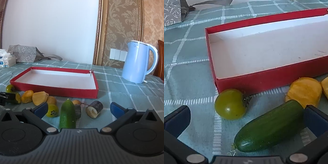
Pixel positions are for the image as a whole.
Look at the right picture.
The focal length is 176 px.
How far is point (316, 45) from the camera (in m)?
0.311
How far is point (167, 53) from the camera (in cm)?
34.3
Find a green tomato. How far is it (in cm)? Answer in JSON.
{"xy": [230, 104], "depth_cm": 17.7}
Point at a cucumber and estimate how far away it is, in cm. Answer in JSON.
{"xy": [270, 130], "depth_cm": 14.3}
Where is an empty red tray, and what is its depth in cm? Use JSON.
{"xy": [299, 71], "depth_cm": 21.7}
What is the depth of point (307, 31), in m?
0.362
